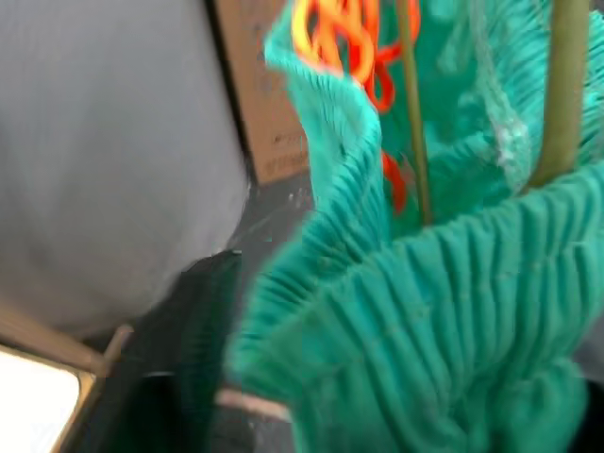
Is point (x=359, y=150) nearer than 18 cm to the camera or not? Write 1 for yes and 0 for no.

1

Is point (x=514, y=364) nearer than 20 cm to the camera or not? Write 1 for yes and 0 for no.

1

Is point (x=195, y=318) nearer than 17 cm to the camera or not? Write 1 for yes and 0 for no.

1

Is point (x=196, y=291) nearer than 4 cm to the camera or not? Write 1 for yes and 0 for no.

0

